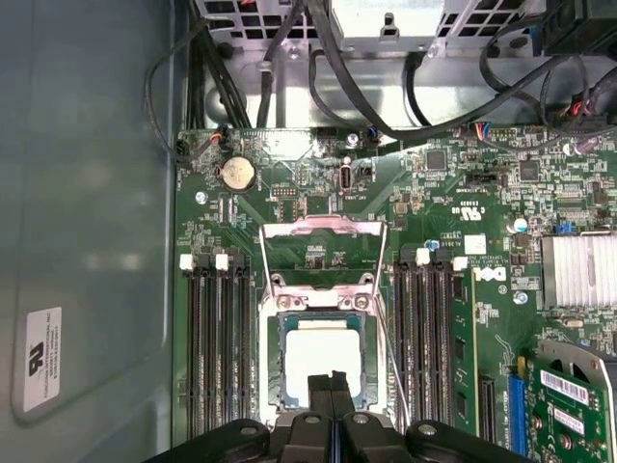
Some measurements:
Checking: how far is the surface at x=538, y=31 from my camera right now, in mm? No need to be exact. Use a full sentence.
The camera sees the surface at x=538, y=31 at a depth of 193 mm.
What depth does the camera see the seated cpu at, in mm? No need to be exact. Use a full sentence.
Measured from the camera, the seated cpu is 222 mm away.
